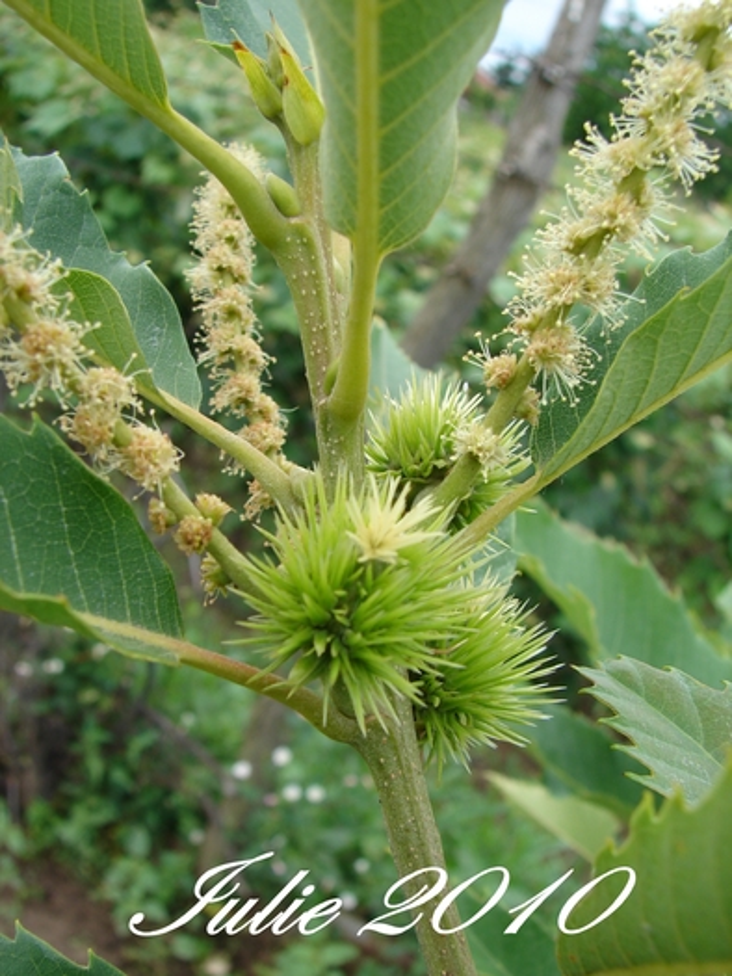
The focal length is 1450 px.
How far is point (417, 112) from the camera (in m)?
0.139
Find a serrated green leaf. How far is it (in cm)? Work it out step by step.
Location: (121, 285)
Edge pixels: (15, 151), (196, 408)
Apparent size = sqrt((196 - 15)**2 + (408 - 151)**2) = 314 px
Physical size ~ 3.9 cm
Distance from the camera = focal length * physical size / apparent size = 1450 * 3.9 / 314 = 18.0 cm
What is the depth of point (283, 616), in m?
0.154
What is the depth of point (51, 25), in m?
0.156
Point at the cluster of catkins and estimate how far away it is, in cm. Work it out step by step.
Location: (233, 316)
Edge pixels: (229, 149), (255, 514)
Apparent size = sqrt((255 - 229)**2 + (514 - 149)**2) = 366 px
Physical size ~ 4.4 cm
Distance from the camera = focal length * physical size / apparent size = 1450 * 4.4 / 366 = 17.4 cm
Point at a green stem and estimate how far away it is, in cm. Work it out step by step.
Location: (270, 690)
Edge pixels: (179, 646), (357, 733)
Apparent size = sqrt((357 - 179)**2 + (733 - 646)**2) = 198 px
Physical size ~ 2.2 cm
Distance from the camera = focal length * physical size / apparent size = 1450 * 2.2 / 198 = 16.1 cm
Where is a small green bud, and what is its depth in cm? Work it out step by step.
Location: (294, 90)
Edge pixels: (274, 21), (313, 142)
Apparent size = sqrt((313 - 274)**2 + (142 - 21)**2) = 127 px
Physical size ~ 1.4 cm
Distance from the camera = focal length * physical size / apparent size = 1450 * 1.4 / 127 = 16.0 cm
